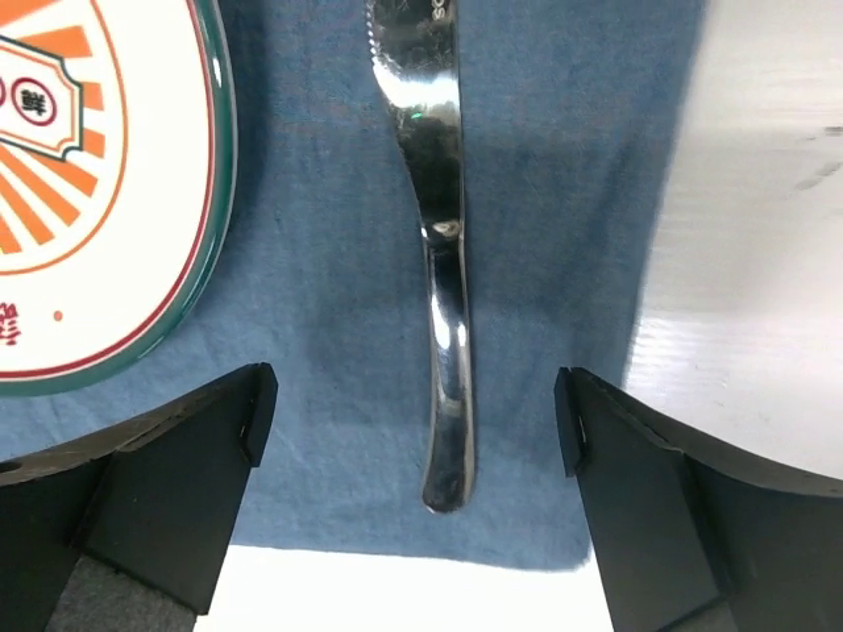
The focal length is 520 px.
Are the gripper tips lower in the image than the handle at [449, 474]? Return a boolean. false
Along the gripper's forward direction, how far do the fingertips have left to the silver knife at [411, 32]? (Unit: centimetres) roughly 5.4 centimetres
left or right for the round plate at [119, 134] left
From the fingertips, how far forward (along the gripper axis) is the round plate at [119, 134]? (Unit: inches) roughly 1.9 inches
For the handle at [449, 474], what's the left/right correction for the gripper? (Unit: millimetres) 12 millimetres to the right
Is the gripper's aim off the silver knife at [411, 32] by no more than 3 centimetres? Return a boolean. false
